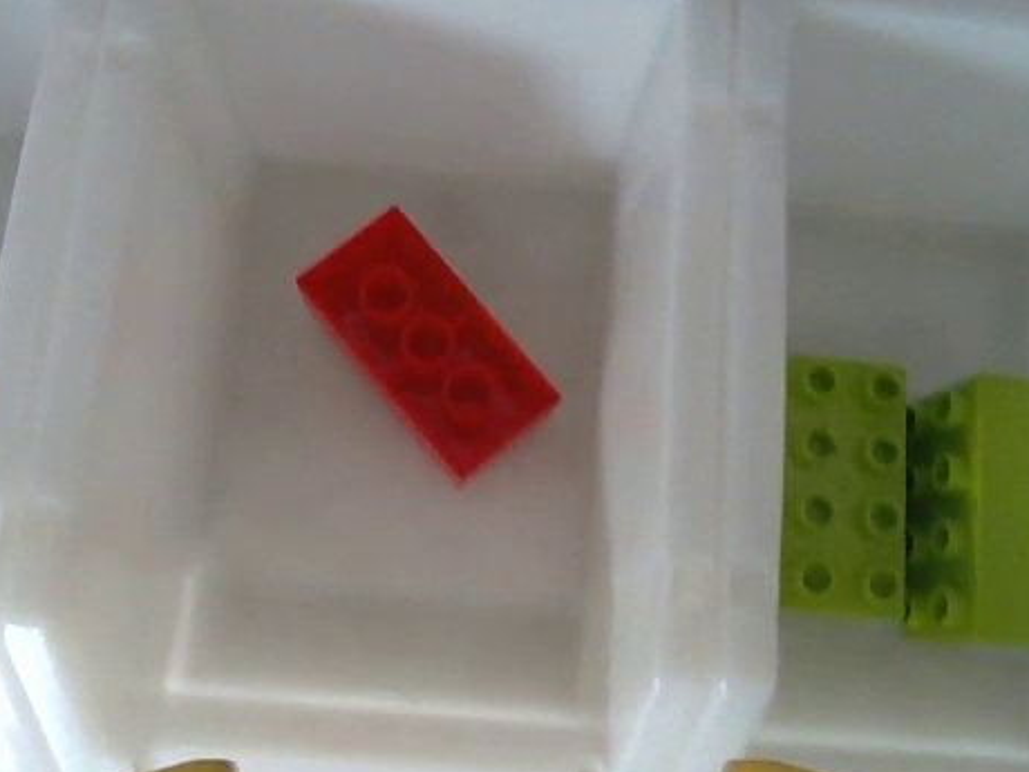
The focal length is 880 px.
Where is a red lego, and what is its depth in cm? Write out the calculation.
Location: (435, 350)
Edges: (343, 244), (511, 439)
Span in pixels = √((511 − 343)² + (439 − 244)²) = 257 px
Actual span ≈ 6.3 cm
Distance = focal length × actual span / span in pixels = 880 × 6.3 / 257 = 21.6 cm
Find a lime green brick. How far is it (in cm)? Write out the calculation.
Location: (842, 531)
Edges: (841, 614), (849, 362)
Span in pixels = √((849 − 841)² + (614 − 362)²) = 252 px
Actual span ≈ 6.2 cm
Distance = focal length × actual span / span in pixels = 880 × 6.2 / 252 = 21.7 cm
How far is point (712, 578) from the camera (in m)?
0.151
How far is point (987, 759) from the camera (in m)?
0.210
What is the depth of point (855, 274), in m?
0.243
